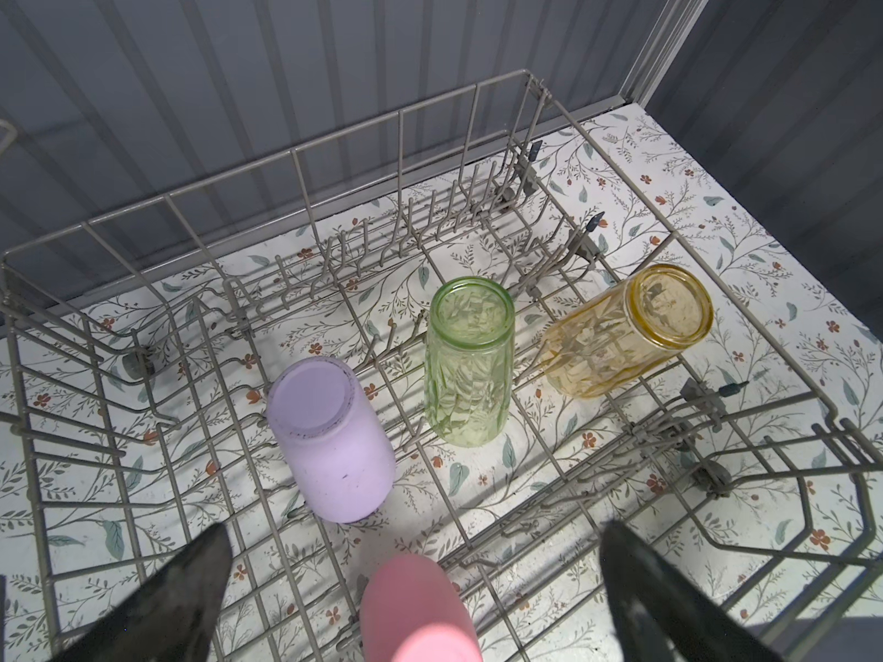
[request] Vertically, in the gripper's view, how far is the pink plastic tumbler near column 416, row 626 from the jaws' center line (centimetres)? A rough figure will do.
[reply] down 16cm
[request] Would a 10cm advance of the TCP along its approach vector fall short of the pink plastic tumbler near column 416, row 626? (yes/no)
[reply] no
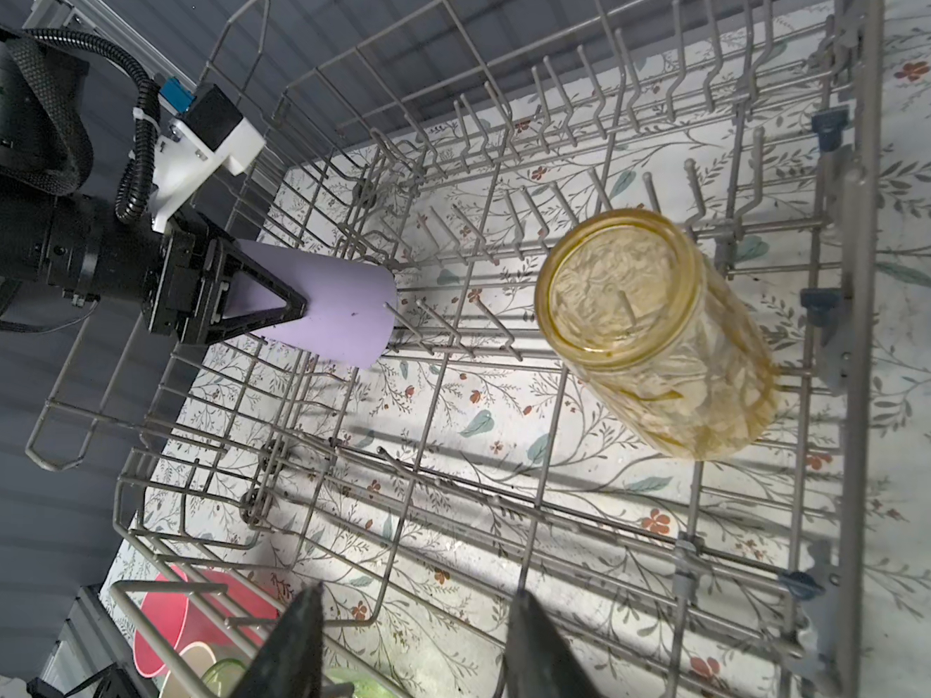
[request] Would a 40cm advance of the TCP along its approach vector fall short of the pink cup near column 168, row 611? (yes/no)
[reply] no
